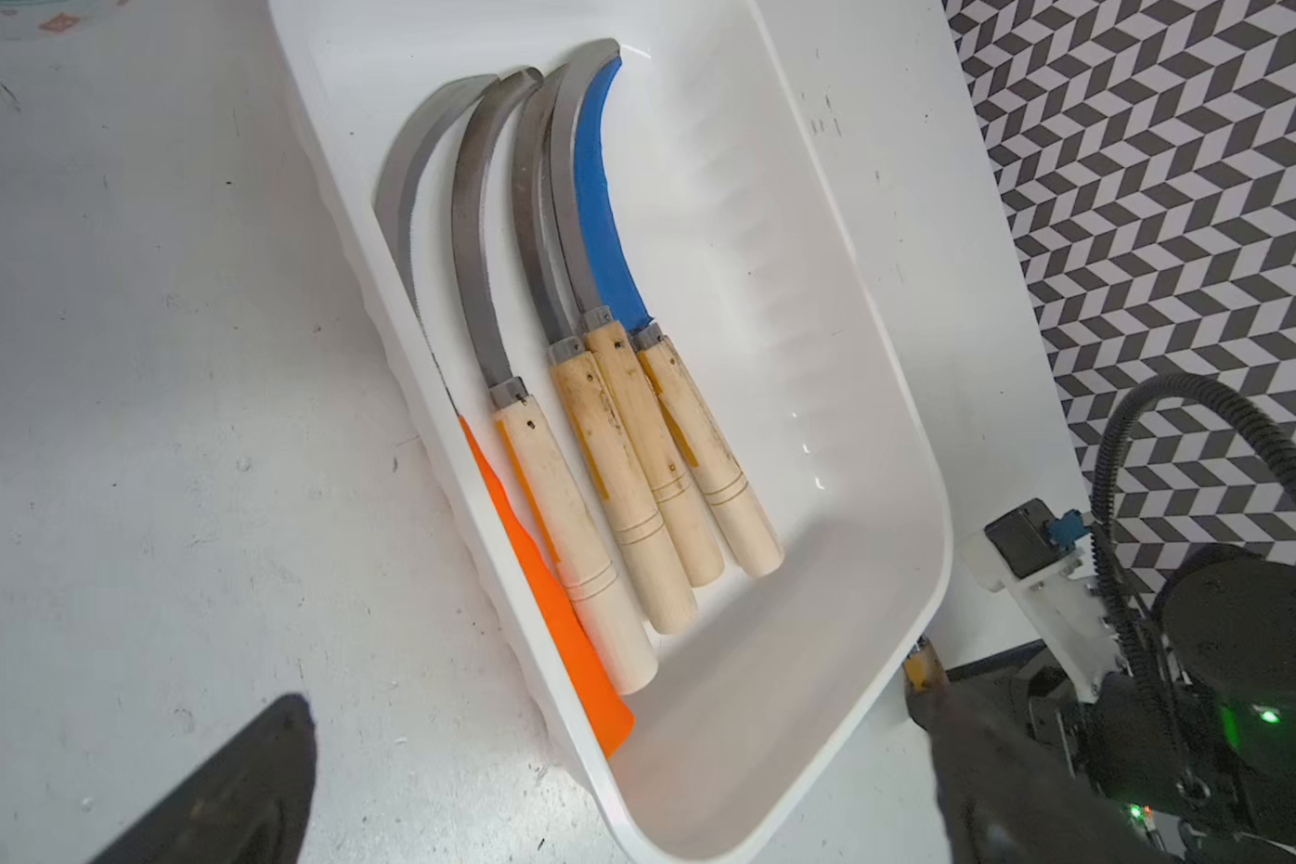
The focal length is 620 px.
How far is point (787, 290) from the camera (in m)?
0.379
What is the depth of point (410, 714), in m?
0.241
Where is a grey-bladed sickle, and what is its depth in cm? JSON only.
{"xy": [512, 89], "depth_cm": 32.2}
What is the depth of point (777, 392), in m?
0.393
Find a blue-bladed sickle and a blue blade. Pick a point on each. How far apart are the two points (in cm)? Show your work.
Blue-bladed sickle: at (717, 471), depth ≈ 33.2 cm
Blue blade: at (611, 271), depth ≈ 33.3 cm
Difference across the image ≈ 11.4 cm
Depth difference = 33.3 - 33.2 = 0.1 cm
Total distance = √(difference across the image² + depth difference²) = √(11.4² + 0.1²) = 11.4 cm
